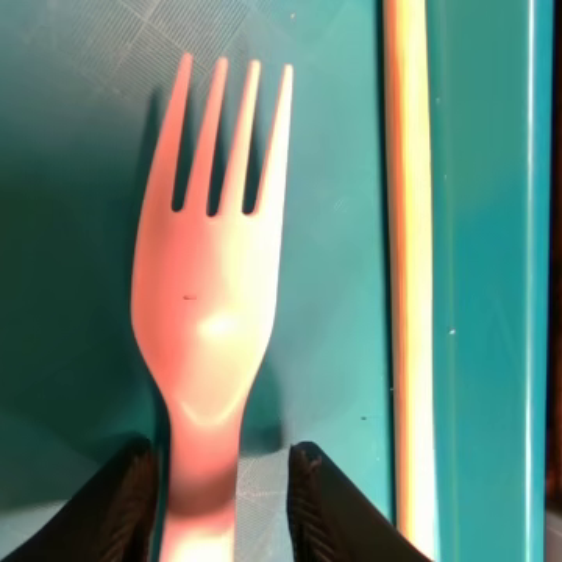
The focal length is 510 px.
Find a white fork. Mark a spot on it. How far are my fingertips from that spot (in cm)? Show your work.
Where the fingertips would meet: pixel (217, 462), depth ~ 9.5 cm
White fork: pixel (206, 256), depth ~ 8.2 cm
Forward = object depth - fingertip depth = 8.2 - 9.5 = -1.3 cm
Right of the fingertips ~ -0.2 cm
Down from the fingertips ~ -3.8 cm
Total distance = sqrt(forward**2 + right**2 + down**2) = sqrt((-1.3)**2 + (-0.2)**2 + (-3.8)**2) = 4.0 cm
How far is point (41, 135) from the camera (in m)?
0.080
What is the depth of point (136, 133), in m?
0.083
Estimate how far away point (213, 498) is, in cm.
9.0
